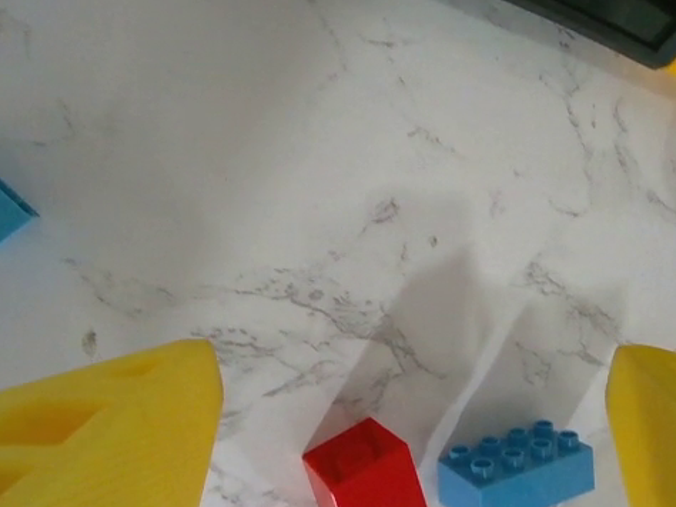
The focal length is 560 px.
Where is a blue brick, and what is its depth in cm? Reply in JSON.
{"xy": [515, 479], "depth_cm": 22.5}
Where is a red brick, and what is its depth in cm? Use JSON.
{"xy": [368, 500], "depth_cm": 19.3}
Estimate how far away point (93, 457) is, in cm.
6.0
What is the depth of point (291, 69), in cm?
21.7
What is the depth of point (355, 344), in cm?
22.7
